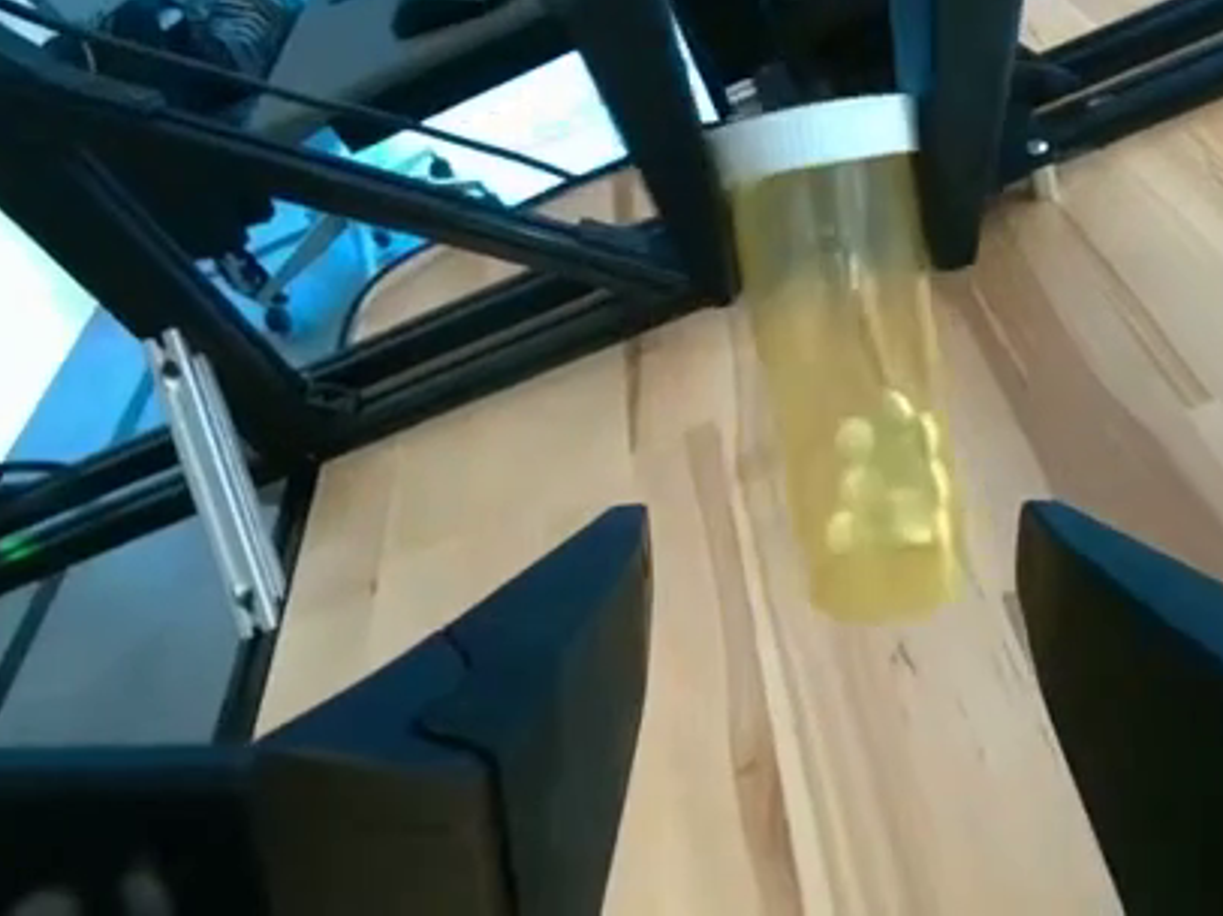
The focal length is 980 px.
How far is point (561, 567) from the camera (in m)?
0.09
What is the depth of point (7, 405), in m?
2.62
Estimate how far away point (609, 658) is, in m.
0.09
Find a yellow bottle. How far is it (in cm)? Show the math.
Location: (814, 161)
Edge pixels: (808, 105), (893, 619)
Apparent size = sqrt((893 - 808)^2 + (619 - 105)^2) = 521 px
True size: about 6.1 cm
Depth = focal length * true size / apparent size = 980 * 6.1 / 521 = 11.5 cm
